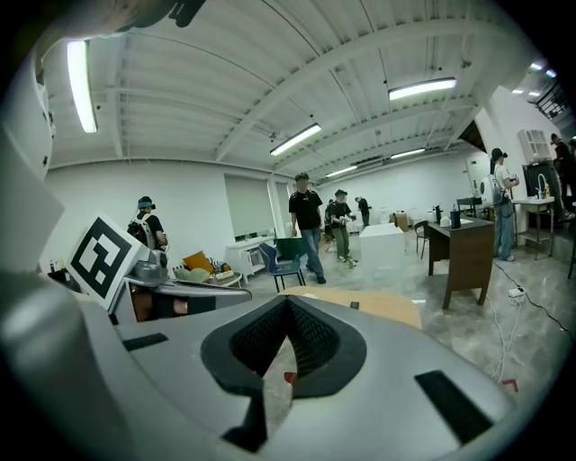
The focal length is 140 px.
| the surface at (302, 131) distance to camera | 207 cm. |
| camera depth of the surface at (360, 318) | 6 cm. |
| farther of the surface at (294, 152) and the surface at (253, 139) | The surface at (294, 152). |
